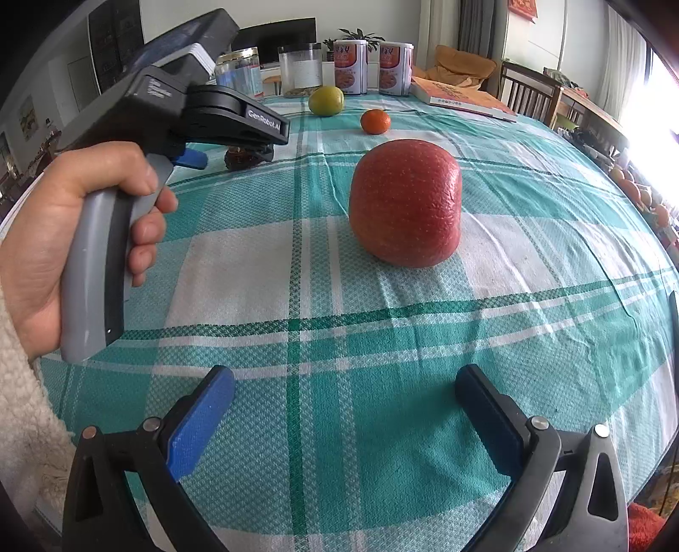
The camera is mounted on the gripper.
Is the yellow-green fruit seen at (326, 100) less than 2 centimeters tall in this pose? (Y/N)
N

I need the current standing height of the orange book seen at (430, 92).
3.0 centimeters

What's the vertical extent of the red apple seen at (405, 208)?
6.3 centimeters

